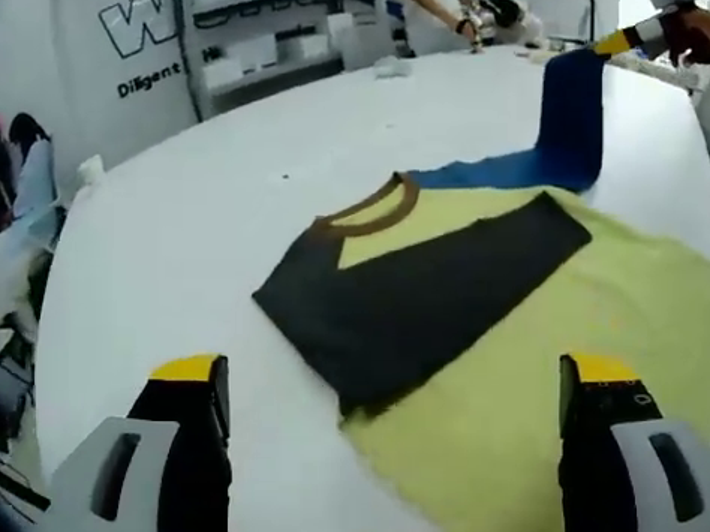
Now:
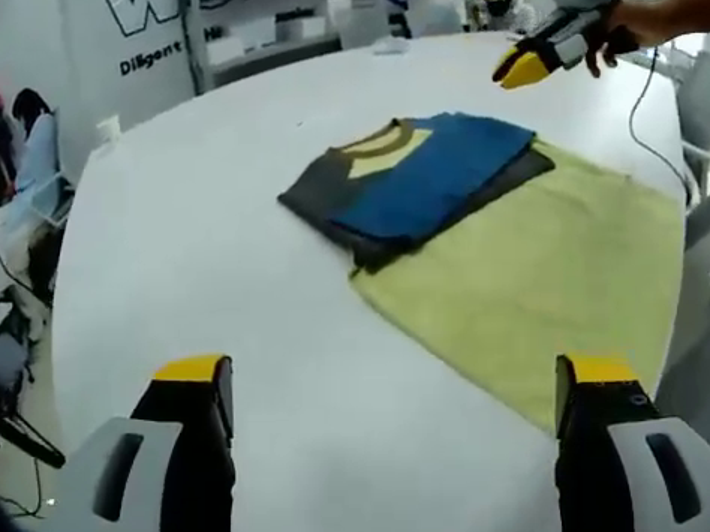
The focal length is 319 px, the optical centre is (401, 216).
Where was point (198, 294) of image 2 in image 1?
hidden
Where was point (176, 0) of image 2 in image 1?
[172, 20]
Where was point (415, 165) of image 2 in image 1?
[422, 248]
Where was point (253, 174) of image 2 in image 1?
[230, 252]
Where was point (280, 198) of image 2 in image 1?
[256, 297]
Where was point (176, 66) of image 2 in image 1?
[175, 89]
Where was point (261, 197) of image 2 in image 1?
[236, 288]
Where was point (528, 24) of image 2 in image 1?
[536, 37]
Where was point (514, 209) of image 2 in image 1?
[545, 311]
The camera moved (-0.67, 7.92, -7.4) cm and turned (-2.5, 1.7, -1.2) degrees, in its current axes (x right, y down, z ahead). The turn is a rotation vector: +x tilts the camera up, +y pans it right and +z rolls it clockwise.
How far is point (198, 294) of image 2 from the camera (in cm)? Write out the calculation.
Same point in image 1: hidden, so can't triangulate
Depth by eye ≈ 23.8 cm
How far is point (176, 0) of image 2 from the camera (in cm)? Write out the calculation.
Same point in image 1: (172, 20)
Lens distortion: too large to triangulate
Depth by eye ≈ 152.8 cm
